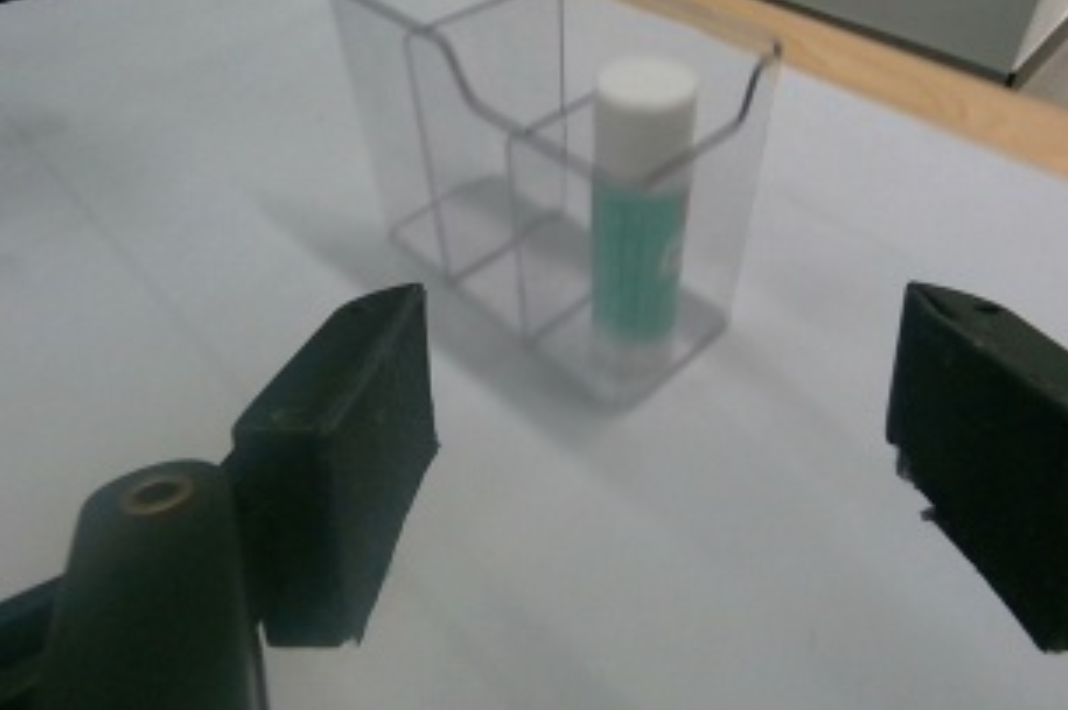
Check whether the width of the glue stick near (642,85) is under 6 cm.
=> Yes
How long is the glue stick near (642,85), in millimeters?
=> Measured end to end, the glue stick near (642,85) is approximately 93 mm.
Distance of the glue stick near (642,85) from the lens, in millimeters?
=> Seen from the camera, the glue stick near (642,85) lies at a depth of 215 mm.
